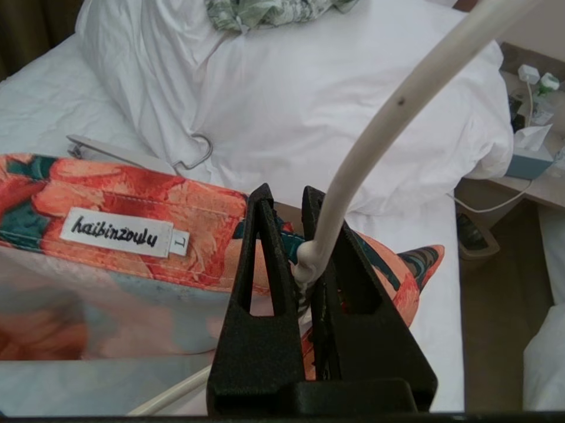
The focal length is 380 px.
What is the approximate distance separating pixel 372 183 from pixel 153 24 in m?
0.56

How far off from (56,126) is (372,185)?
0.72m

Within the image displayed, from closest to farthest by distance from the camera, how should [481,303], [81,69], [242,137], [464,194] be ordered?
[242,137]
[81,69]
[464,194]
[481,303]

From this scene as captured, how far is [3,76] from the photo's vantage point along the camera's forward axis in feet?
4.59

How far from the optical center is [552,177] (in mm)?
1311

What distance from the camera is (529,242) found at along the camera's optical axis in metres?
1.59

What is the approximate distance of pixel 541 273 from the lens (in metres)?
1.50

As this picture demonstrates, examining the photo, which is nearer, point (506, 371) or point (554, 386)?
point (554, 386)

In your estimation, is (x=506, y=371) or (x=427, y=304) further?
(x=506, y=371)

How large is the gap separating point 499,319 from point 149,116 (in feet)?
4.71

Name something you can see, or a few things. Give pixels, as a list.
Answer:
- white label (123,233)
- hanger (386,117)

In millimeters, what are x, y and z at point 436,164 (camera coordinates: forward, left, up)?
(841, -336, 104)

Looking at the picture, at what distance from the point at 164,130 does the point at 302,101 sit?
0.30 metres

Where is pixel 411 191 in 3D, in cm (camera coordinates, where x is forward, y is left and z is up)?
(85.3, -28.5, 4.4)

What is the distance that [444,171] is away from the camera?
2.788 feet

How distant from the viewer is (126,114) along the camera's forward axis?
87.5 cm

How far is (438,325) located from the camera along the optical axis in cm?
75.5

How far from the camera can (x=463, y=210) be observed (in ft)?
4.38
